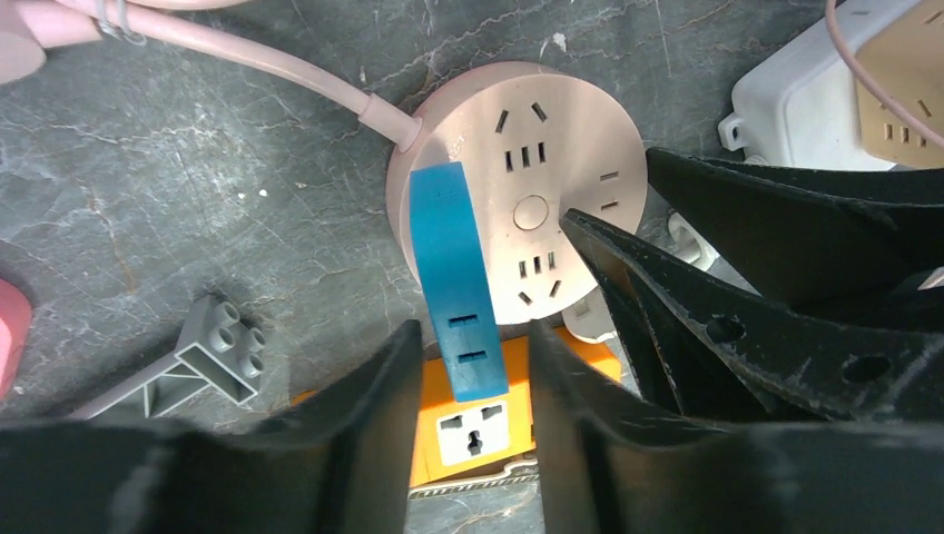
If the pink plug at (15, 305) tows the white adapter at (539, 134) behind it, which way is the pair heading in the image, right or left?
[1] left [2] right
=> [1] left
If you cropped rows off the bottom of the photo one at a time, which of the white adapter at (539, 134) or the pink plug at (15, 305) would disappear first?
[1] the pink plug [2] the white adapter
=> [1] the pink plug
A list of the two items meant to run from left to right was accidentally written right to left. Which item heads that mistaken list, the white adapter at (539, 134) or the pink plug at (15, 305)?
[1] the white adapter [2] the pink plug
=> [1] the white adapter
